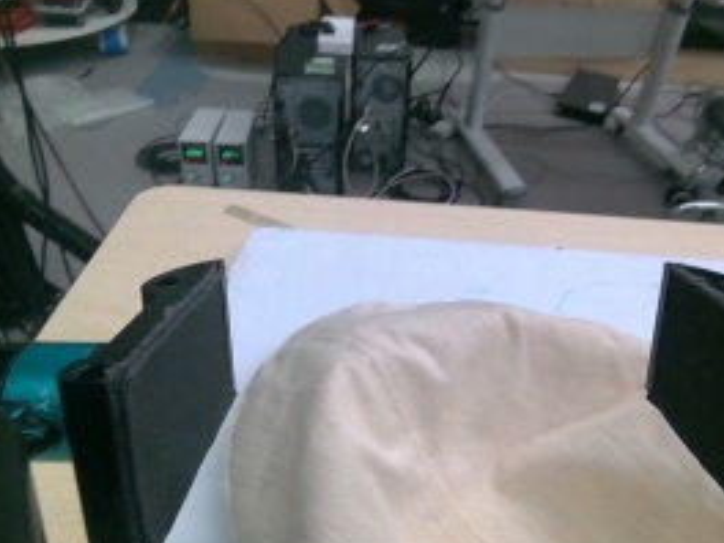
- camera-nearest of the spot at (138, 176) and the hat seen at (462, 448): The hat seen at (462, 448)
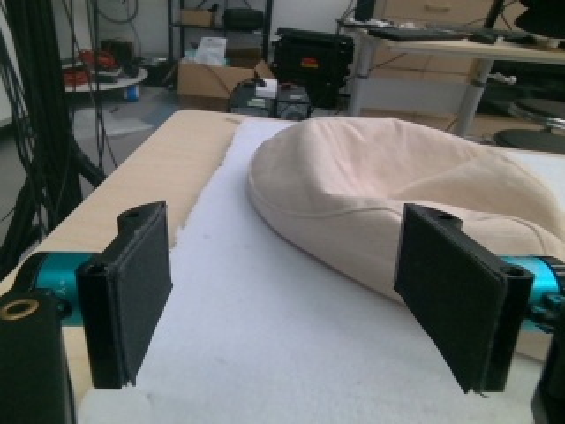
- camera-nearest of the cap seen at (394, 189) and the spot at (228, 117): The cap seen at (394, 189)
